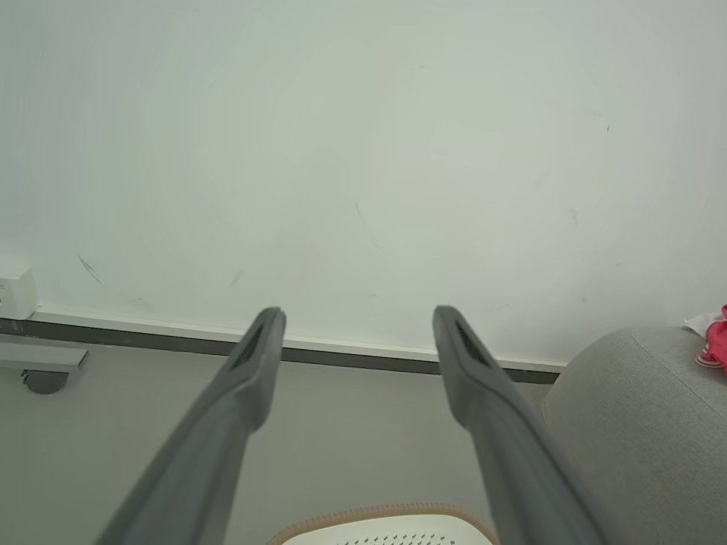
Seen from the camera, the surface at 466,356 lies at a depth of 88 mm.
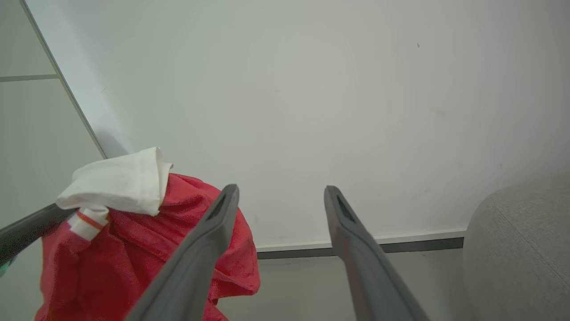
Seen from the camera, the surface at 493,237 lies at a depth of 321 mm.
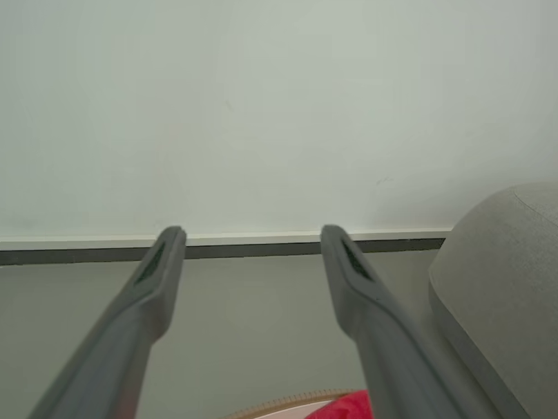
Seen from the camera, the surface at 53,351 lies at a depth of 531 mm.
